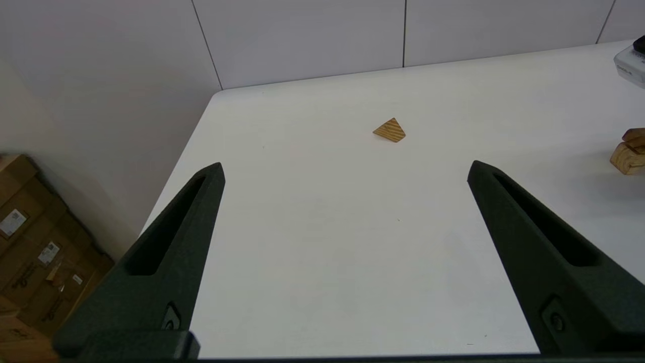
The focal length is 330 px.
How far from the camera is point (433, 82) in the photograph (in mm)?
632

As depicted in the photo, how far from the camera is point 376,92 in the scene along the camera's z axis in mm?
630

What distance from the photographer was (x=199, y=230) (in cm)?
9.0

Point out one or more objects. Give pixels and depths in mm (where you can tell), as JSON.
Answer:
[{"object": "rectangular block", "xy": [635, 134]}, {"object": "small striped triangular block", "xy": [389, 130], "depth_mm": 516}, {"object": "pale arched block", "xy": [626, 161], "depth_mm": 380}]

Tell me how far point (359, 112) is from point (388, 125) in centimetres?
7.6

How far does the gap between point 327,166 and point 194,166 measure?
0.211 metres

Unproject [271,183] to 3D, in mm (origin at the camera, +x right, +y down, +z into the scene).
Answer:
(-77, -2, 452)

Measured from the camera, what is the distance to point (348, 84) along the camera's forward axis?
669 millimetres

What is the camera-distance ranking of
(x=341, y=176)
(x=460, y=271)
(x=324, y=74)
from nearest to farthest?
(x=460, y=271), (x=341, y=176), (x=324, y=74)

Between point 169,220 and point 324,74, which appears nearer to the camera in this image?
point 169,220

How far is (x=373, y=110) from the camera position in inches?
22.65

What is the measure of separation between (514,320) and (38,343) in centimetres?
128.6

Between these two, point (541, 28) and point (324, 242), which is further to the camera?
point (541, 28)

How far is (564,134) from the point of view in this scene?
0.462m

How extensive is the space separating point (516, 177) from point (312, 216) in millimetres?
260

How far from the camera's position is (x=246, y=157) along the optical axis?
510mm

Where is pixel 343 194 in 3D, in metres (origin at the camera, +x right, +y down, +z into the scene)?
(0.022, 0.012, 0.420)

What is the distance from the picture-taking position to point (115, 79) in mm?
700
